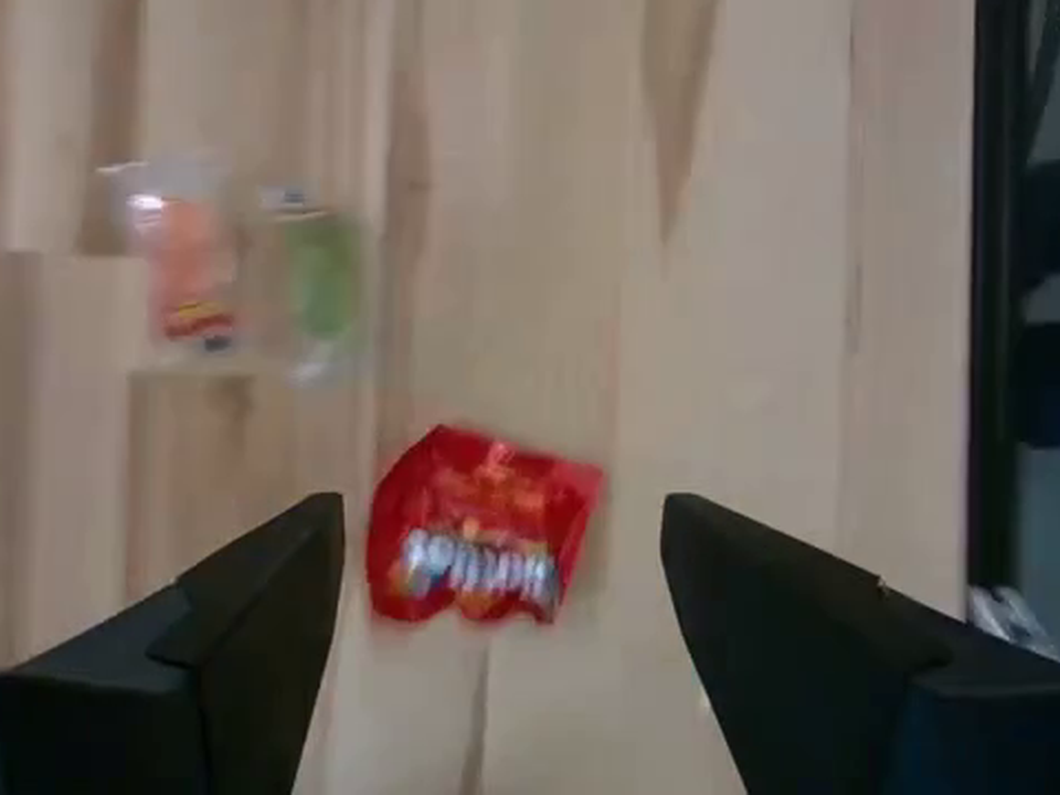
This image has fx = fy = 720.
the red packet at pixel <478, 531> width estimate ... 7.4 centimetres
